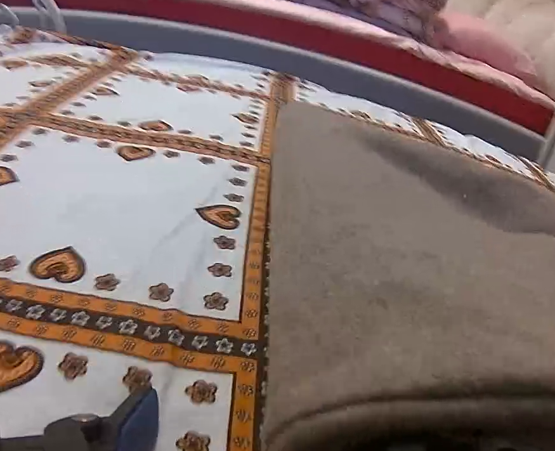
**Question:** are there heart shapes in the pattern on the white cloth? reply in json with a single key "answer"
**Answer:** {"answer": "yes"}

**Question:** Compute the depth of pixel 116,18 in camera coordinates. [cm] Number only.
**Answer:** 105.3

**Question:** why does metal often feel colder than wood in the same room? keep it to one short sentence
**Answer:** metal conducts heat away from your hand faster than wood does.

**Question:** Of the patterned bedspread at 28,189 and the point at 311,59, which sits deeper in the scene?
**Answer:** point at 311,59

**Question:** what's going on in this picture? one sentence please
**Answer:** a greyish-brown piece of fabric is lying on a white cloth with an orange and brown pattern, with something red and some pink fabric in the background.

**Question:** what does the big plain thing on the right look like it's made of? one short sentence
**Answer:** it looks like it's made of soft, slightly fuzzy fabric.

